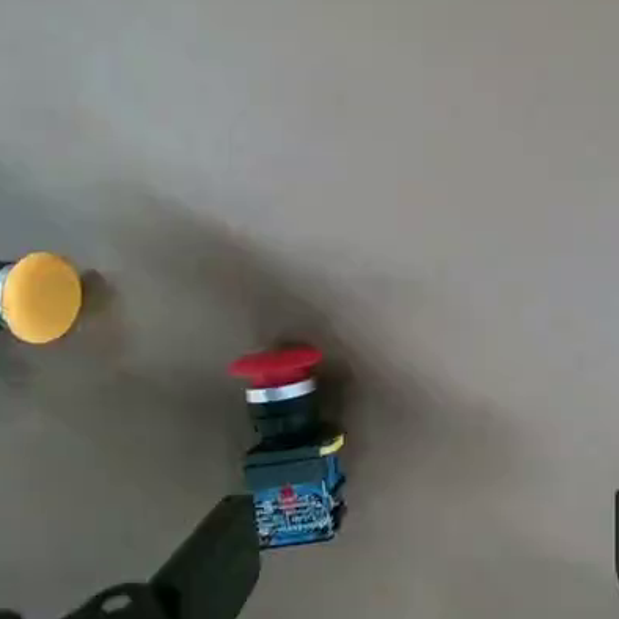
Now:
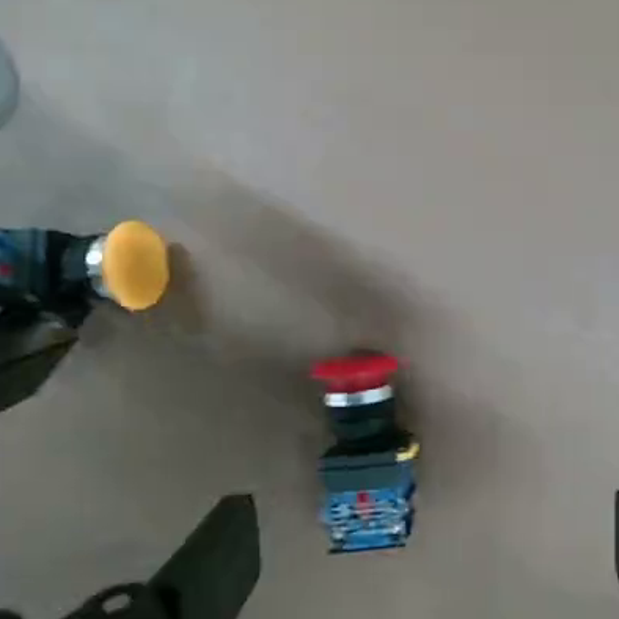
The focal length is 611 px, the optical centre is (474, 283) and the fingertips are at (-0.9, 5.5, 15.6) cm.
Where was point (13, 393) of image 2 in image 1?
out of view
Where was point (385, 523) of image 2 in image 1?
[311, 518]
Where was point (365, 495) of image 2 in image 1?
[288, 490]
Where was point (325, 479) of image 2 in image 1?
[248, 477]
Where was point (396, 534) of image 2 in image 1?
[323, 528]
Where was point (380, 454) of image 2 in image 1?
[303, 448]
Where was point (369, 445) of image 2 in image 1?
[293, 440]
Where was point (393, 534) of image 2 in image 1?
[320, 528]
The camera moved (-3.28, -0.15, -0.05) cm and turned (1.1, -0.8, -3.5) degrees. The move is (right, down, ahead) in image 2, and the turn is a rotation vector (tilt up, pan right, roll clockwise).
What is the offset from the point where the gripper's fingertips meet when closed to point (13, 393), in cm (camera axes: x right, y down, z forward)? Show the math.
Match in image 1: out of view, so can't triangulate
Depth ≈ 21.6 cm
Right of the camera ≈ -16.5 cm
Down from the camera ≈ 3.9 cm
Offset = (right, down, depth) - fingertips = (-16.5, 3.9, 21.6) - (-0.9, 5.5, 15.6) = (-15.6, -1.6, 6.0) cm
Would the fingertips close on that exact spot? no
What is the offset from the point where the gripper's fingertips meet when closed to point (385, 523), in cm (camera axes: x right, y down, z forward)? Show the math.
Match in image 1: (311, 518)
Lens distortion: small
With the camera's turn undone = (311, 518) rotated by (-1.1, 0.8, 3.5) degrees = (304, 520)
Disparity in x = 304 - 385 = -81 px
Pixels from centre = 304 - 474 = -170 px
Depth = (focal length · move right - pixels from centre · move ahead) / disparity = (611 · (-3.28) - (-170) · (-0.05)) / (-81) = (-2004.08 - 8.5) / (-81) = -2012.58 / (-81) = 24.8 cm
Right of the camera = (x - centre x) · depth / focal length = (385 - 474) · 24.8 / 611 = -3.6 cm
Down from the camera = (y - centre y) · depth / focal length = (523 - 283) · 24.8 / 611 = 9.7 cm
Offset = (right, down, depth) - fingertips = (-3.6, 9.7, 24.8) - (-0.9, 5.5, 15.6) = (-2.7, 4.2, 9.2) cm
Would the fingertips close on that exact spot? no
